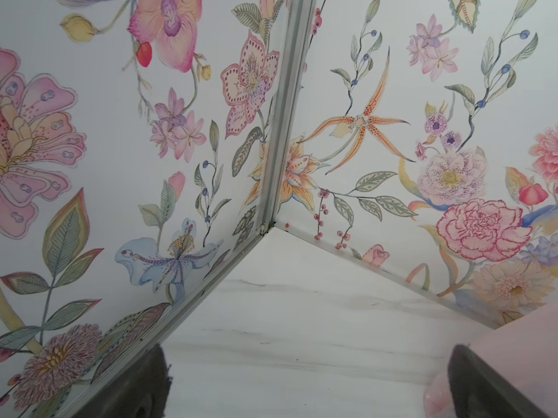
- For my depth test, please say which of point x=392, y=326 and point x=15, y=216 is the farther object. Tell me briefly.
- It's point x=392, y=326.
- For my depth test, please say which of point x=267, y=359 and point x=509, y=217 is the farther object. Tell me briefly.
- It's point x=509, y=217.
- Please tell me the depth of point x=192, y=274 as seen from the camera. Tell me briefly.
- Close to 54.7 centimeters.
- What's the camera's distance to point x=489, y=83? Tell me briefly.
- About 43.0 centimeters.
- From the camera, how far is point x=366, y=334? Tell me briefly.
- About 47.6 centimeters.
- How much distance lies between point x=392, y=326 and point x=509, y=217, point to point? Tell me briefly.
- Somewhere around 29.3 centimeters.
